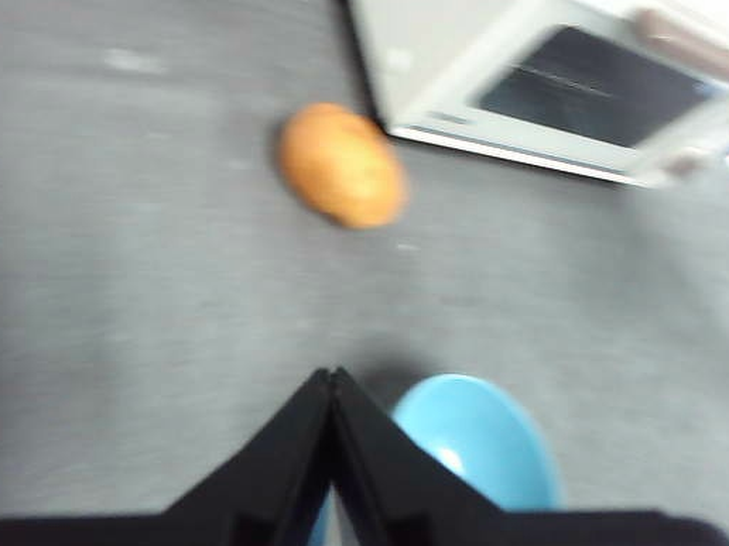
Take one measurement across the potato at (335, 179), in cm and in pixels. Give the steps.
Actual span ~ 7.4 cm
Edge pixels: (317, 212), (368, 120)
Span in the image = sqrt((368 - 317)**2 + (212 - 120)**2) = 105 px
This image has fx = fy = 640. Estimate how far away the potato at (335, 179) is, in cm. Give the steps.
Depth = focal length * actual span / span in the image = 640 * 7.4 / 105 = 45.1 cm
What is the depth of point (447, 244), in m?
0.506
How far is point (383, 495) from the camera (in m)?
0.082
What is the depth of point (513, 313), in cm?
51.1
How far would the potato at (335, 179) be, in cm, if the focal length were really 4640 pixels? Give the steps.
Depth = focal length * actual span / span in the image = 4640 * 7.4 / 105 = 327.0 cm
